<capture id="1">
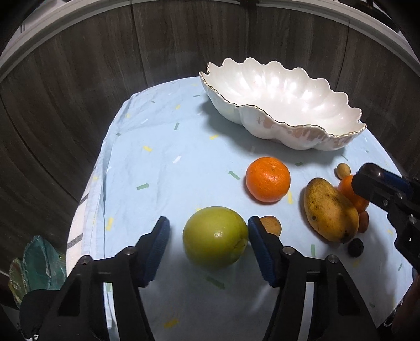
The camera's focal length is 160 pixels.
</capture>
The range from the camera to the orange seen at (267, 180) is 14 centimeters.
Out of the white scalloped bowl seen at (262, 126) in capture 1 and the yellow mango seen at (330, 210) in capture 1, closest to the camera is the yellow mango.
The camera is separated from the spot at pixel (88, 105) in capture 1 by 30 centimeters.
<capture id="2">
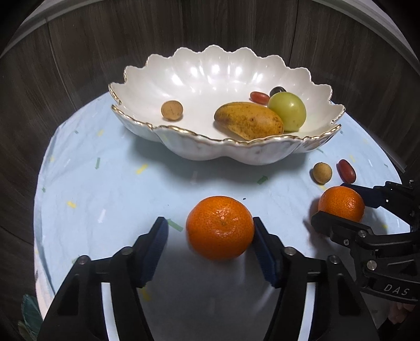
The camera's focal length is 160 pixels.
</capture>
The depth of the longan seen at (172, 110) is 17 centimeters.
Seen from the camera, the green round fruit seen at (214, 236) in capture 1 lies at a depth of 9 centimeters.
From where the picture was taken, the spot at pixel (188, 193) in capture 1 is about 16 centimeters away.
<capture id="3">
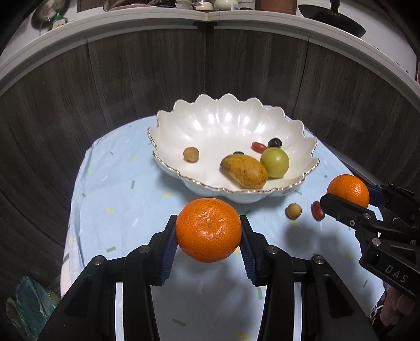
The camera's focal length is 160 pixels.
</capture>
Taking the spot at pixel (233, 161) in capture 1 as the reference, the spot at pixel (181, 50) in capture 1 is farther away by 18 centimeters.
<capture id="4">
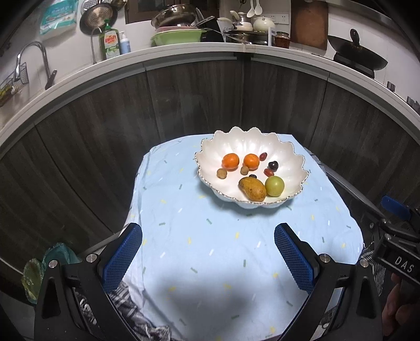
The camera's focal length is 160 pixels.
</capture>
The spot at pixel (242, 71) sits 61 centimeters from the camera.
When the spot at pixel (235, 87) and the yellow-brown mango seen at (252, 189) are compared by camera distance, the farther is the spot at pixel (235, 87).
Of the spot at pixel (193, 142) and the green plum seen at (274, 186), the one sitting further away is the spot at pixel (193, 142).
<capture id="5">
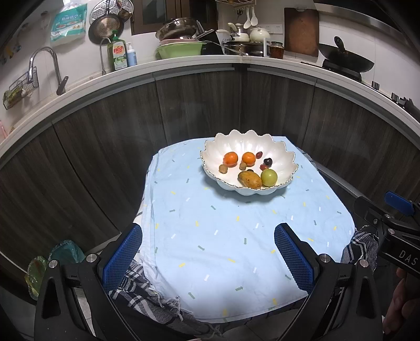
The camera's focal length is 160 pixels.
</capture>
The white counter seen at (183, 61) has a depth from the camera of 48 centimeters.
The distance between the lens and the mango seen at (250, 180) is 41 centimeters.
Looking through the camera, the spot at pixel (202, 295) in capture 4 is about 23 centimeters away.
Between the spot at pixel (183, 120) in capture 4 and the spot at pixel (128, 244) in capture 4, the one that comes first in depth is the spot at pixel (128, 244) in capture 4.
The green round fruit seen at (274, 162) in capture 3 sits 23 centimeters from the camera.
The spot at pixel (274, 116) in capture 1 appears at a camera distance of 24 centimeters.
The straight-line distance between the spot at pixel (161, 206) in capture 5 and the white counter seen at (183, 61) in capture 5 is 51 centimeters.
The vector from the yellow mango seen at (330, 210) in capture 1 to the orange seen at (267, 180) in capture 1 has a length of 7 centimeters.
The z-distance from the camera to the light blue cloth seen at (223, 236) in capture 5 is 33 centimeters.
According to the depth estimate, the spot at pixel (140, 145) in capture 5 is 59 centimeters from the camera.
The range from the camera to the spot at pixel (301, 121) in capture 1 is 24 centimeters.
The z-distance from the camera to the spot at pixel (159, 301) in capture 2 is 9 centimeters.
